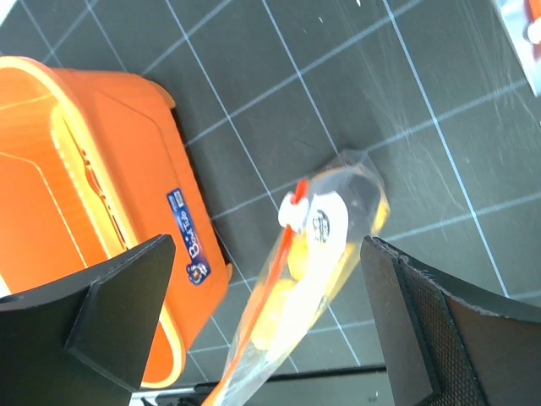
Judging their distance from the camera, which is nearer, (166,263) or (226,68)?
(166,263)

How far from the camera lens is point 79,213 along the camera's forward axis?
53.8 cm

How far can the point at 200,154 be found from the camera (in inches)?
17.72

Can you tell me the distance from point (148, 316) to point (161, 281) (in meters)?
0.016

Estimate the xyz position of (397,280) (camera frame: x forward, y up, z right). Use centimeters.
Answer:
(10.8, -2.5, 4.1)

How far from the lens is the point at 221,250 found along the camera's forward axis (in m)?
0.500

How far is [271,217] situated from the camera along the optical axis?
445 millimetres

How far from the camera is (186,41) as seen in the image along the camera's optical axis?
15.67 inches

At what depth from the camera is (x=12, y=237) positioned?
45.6 cm

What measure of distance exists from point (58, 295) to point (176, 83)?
39.5 cm

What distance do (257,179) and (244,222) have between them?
68 mm

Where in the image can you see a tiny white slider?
(293, 211)

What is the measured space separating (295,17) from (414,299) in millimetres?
331

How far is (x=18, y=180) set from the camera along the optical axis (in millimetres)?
469

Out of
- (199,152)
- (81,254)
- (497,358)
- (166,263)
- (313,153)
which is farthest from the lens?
(81,254)

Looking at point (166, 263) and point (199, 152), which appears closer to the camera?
point (166, 263)

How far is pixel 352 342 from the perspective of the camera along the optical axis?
0.471m

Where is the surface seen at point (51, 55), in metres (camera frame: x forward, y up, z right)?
(0.487, 0.219, -0.327)
